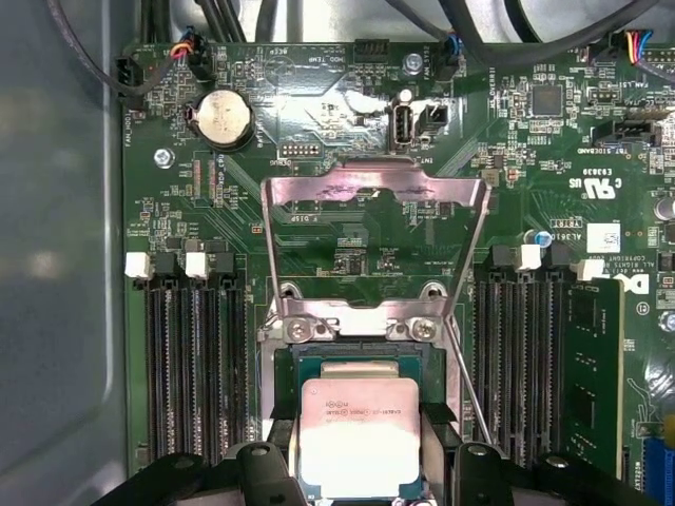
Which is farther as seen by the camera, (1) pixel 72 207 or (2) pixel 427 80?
(2) pixel 427 80

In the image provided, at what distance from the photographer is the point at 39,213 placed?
0.391 ft

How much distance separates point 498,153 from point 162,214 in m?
0.132

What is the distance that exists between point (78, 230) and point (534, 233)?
0.541ft

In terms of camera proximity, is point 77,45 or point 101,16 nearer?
point 77,45

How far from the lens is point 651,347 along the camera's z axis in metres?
0.163

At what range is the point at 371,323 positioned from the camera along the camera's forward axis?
15.8 centimetres

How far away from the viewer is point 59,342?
0.419ft

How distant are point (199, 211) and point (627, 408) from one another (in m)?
0.185

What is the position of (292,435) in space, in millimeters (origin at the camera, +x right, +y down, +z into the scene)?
(-13, 53, 123)

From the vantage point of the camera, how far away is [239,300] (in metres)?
0.160

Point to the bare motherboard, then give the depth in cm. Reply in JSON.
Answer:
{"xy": [348, 105], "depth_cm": 16.0}

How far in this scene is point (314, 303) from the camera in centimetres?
15.9

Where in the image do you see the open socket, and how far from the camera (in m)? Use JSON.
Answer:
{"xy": [366, 315], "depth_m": 0.158}

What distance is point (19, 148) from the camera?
11.2 centimetres

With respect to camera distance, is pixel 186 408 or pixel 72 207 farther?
pixel 186 408

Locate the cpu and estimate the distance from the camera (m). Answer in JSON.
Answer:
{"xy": [359, 436], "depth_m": 0.148}

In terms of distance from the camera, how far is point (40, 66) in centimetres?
12.0

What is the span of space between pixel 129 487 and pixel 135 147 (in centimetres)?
12.1

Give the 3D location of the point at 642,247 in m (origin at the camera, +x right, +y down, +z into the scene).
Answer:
(0.120, -0.004, 0.163)
